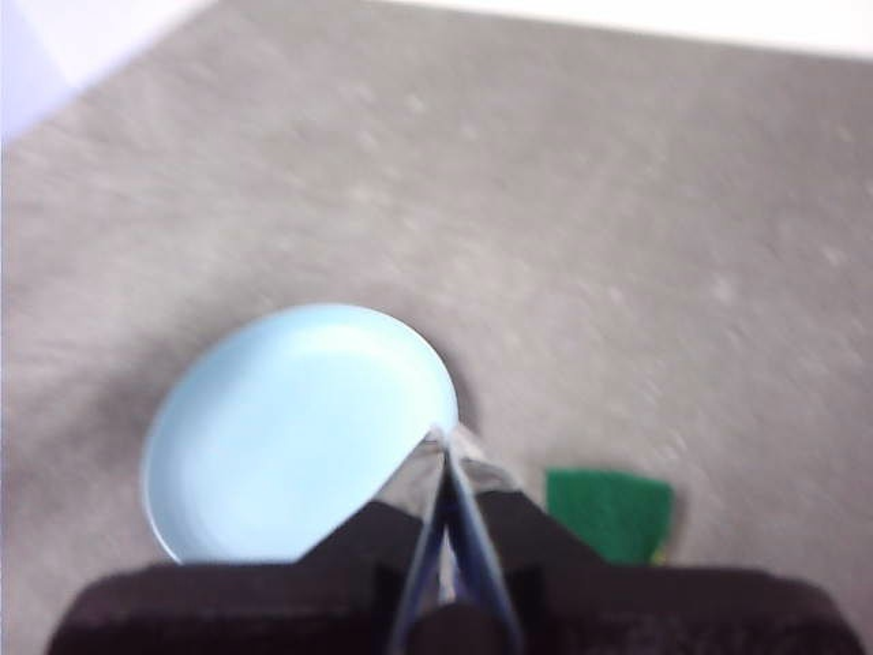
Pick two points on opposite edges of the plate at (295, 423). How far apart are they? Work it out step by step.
Physical span: about 19.9 cm
Opposite edges: (156, 534), (408, 328)
Span in pixels = sqrt((408 - 156)^2 + (534 - 328)^2) = 325 px
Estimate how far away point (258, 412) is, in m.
0.43
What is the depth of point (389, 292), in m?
0.49
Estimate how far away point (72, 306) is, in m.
0.53
